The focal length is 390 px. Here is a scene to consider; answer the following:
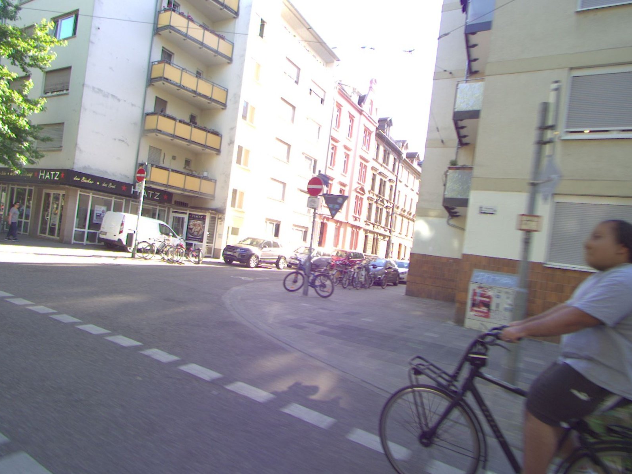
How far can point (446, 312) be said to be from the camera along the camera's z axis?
11776mm

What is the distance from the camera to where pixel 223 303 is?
29.1 feet

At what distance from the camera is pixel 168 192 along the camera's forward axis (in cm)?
2324

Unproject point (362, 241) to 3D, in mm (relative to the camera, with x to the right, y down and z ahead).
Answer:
(5129, 518, 42773)

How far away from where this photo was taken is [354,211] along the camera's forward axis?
4013 cm

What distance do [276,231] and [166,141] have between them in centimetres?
975

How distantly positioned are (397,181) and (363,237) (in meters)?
11.9

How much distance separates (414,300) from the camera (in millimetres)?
14547

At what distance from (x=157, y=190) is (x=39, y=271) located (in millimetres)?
13691

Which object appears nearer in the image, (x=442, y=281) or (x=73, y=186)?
(x=442, y=281)

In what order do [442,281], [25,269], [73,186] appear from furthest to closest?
[73,186], [442,281], [25,269]

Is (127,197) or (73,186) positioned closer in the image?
(73,186)

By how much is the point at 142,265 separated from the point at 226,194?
9.68m

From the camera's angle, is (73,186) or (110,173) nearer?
(73,186)

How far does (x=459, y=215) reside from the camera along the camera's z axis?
15.4 meters

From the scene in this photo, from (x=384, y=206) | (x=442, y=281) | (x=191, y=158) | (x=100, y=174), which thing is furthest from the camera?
(x=384, y=206)

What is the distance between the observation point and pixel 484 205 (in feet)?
31.3

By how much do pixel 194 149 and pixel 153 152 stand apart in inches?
99.6

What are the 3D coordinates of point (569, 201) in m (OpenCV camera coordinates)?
(5.62, -0.75, 8.80)

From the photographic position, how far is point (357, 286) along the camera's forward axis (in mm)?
16114

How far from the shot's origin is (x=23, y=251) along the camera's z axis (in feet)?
46.0

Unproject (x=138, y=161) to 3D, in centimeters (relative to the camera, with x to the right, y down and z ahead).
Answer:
(-982, -398, 2138)

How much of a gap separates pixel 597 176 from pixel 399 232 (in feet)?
149
